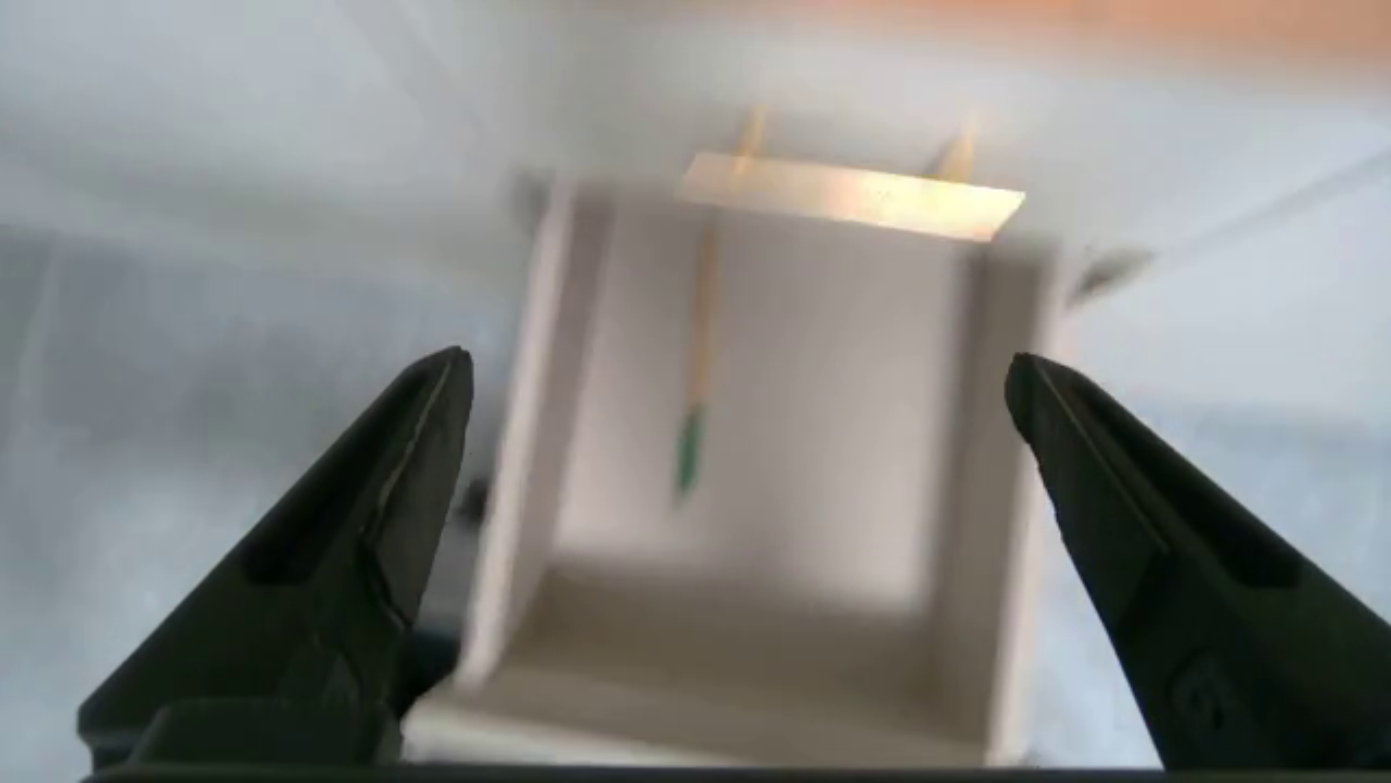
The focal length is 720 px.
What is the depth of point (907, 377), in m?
0.565
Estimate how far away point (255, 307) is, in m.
0.970
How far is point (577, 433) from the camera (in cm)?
58.0
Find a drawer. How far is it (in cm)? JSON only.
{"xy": [770, 620], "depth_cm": 57.0}
